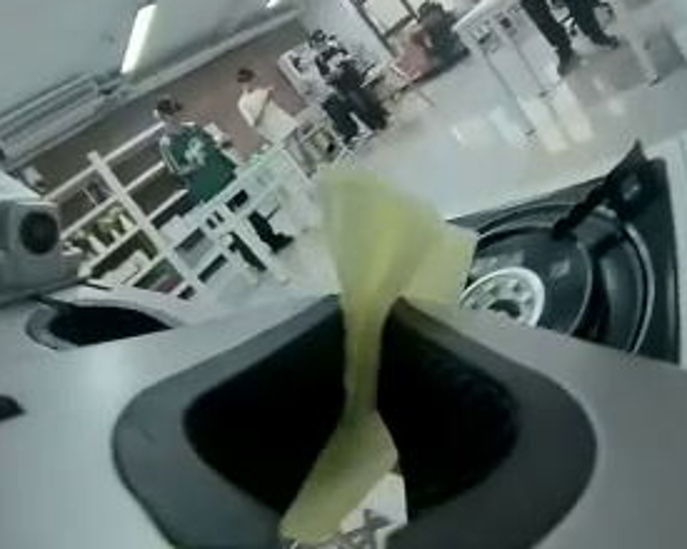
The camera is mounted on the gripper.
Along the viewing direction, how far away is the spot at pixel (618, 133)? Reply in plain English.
Approximately 4.4 feet.
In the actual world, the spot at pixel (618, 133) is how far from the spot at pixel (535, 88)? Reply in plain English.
Around 3.5 feet.
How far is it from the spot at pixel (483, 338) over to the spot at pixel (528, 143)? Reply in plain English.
They're about 7.1 feet apart.
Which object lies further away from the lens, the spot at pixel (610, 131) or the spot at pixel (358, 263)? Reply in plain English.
That would be the spot at pixel (610, 131).
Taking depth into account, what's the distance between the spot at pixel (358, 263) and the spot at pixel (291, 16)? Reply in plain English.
The distance is about 16.2 feet.
